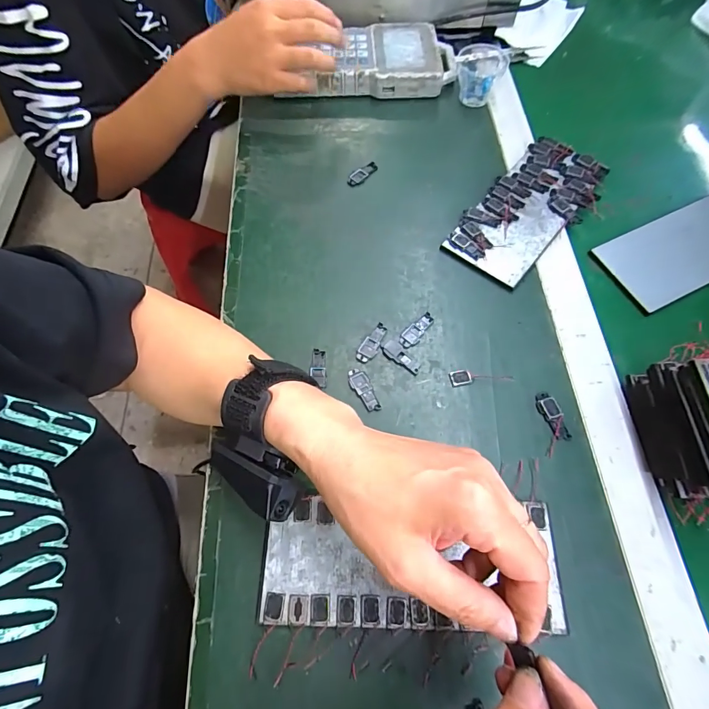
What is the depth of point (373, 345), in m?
0.349
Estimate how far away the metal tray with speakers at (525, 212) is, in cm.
41.5
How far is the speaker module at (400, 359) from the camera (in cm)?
34.7
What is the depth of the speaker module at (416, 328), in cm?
35.8
